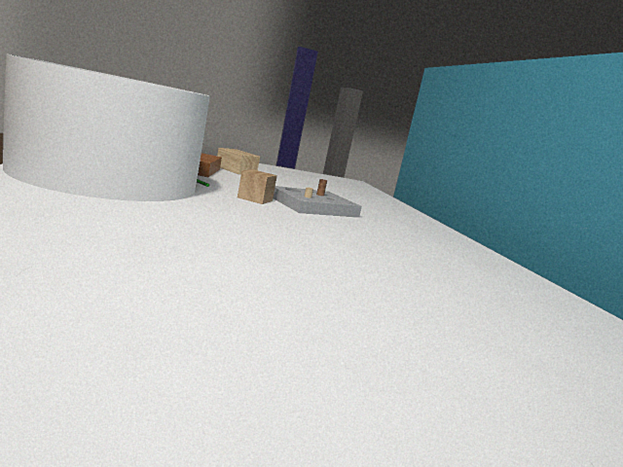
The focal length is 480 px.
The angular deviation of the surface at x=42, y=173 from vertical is 1°.
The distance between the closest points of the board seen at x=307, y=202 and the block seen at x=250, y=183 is 1.0 cm.
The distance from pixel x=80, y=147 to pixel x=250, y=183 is 21.3 cm.
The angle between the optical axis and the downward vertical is 76°.
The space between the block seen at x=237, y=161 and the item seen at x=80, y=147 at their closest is 16.5 cm.
